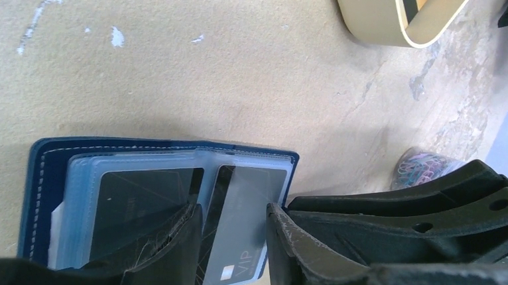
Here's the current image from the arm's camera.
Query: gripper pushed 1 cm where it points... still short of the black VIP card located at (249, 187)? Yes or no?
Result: yes
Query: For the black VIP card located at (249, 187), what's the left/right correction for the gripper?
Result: 0.8 cm to the right
